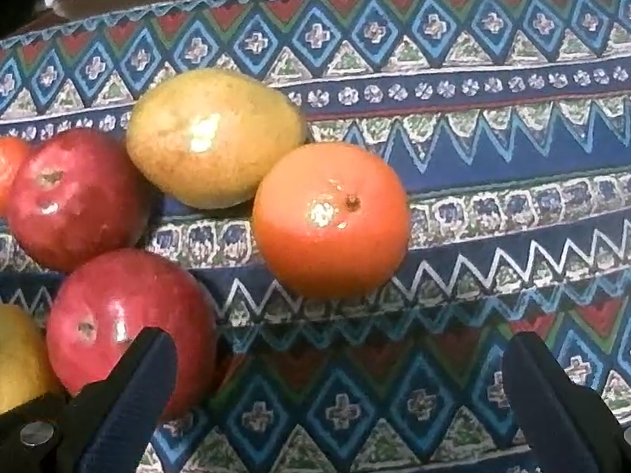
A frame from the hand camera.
A mislabeled point sits on the orange seen at x=330, y=221 although it was supposed to mark the red apple seen at x=78, y=203. Is the mistake an offset to the left or right?
1: right 2: left
Answer: 1: right
Which side edge, left or right, would the red apple seen at x=78, y=203 leave the frame through if it took the shortest horizontal path out?
1: left 2: right
Answer: 1: left
